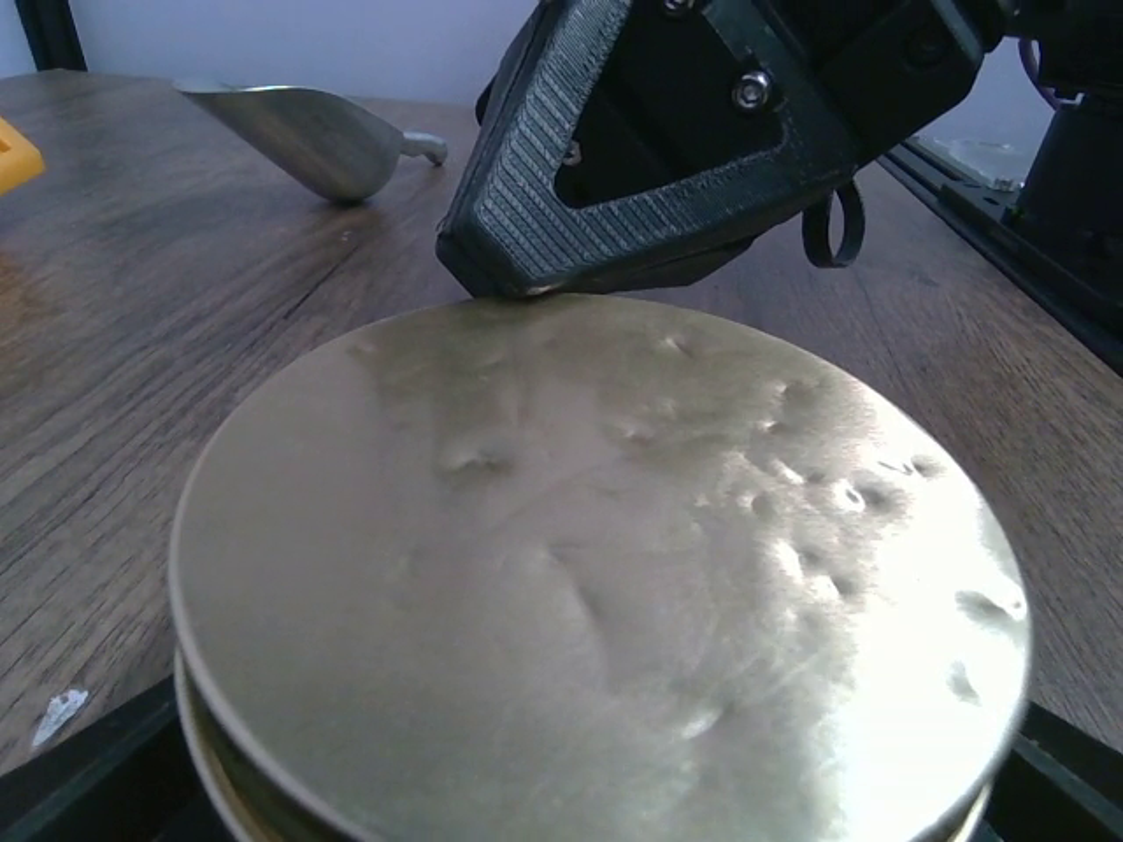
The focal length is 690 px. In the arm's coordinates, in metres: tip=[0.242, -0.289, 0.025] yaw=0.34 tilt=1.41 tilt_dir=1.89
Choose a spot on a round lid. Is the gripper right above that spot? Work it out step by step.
Round lid: at (574, 565)
Going straight down, the gripper lands at: (573, 677)
Offset right in the picture ≈ -0.004 m
Offset up in the picture ≈ -0.014 m, ignoring height (the point only appears above the landing spot because of the viewpoint)
Picture right, in the arm's axes = (cos(yaw), sin(yaw)) = (cos(0.34), sin(0.34)) = (0.943, 0.333)
Picture up, in the arm's axes = (-sin(yaw), cos(yaw)) = (-0.333, 0.943)
Move = offset right · picture right + offset up · picture up = -0.004 · (0.943, 0.333) + (-0.014) · (-0.333, 0.943) = (0.001, -0.015) m
New position = tip + move = (0.242, -0.289) + (0.001, -0.015) = (0.243, -0.304) m
Distance to move = √(0.001² + (-0.015)²) = 0.015 m
Lined up (within 0.02 m)? 0.015 < 0.02, so yes
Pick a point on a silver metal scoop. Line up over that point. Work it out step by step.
Silver metal scoop: at (341, 149)
Going straight down, the gripper lands at: (573, 677)
Offset right in the picture ≈ -0.107 m
Offset up in the picture ≈ 0.271 m
Picture right, in the arm's axes = (cos(yaw), sin(yaw)) = (cos(0.34), sin(0.34)) = (0.943, 0.333)
Picture up, in the arm's axes = (-sin(yaw), cos(yaw)) = (-0.333, 0.943)
Move = offset right · picture right + offset up · picture up = -0.107 · (0.943, 0.333) + 0.271 · (-0.333, 0.943) = (-0.191, 0.220) m
New position = tip + move = (0.242, -0.289) + (-0.191, 0.220) = (0.051, -0.069) m
Distance to move = √((-0.191)² + 0.220²) = 0.291 m
Lined up before moving (within 0.02 m)? 0.291 ≥ 0.02, so no
